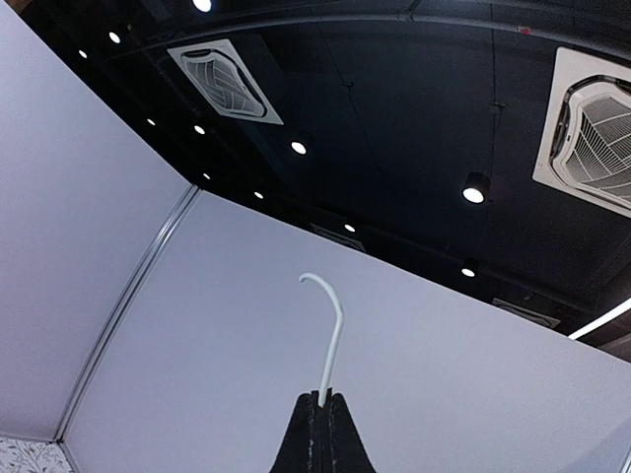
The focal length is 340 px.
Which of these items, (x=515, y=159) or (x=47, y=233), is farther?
(x=515, y=159)

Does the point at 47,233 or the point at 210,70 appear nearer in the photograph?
the point at 47,233

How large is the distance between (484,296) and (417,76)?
9.214 ft

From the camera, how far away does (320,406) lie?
8.6 centimetres

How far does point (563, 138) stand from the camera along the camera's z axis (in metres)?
1.319

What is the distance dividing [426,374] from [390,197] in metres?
3.665

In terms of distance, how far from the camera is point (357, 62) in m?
2.624

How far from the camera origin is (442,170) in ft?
10.656

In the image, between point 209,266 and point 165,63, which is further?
point 165,63

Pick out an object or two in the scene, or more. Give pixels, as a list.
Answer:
- white cable [333,340]

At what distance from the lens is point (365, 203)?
14.409 feet

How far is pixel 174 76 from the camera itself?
10.160 feet

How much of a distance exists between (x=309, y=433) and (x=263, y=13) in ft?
8.515

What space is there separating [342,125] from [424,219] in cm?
155.1

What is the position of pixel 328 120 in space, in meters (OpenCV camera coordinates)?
(0.126, -1.223, 3.484)

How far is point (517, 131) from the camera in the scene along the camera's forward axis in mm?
2334

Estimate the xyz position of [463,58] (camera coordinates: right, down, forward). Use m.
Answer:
(1.073, -1.284, 2.069)

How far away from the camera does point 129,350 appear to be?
78.1 centimetres
